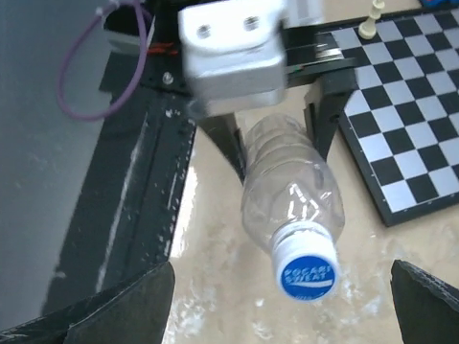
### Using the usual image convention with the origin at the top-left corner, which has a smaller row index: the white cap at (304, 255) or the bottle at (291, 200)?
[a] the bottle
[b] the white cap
a

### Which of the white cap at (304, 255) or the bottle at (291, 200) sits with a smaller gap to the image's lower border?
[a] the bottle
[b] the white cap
b

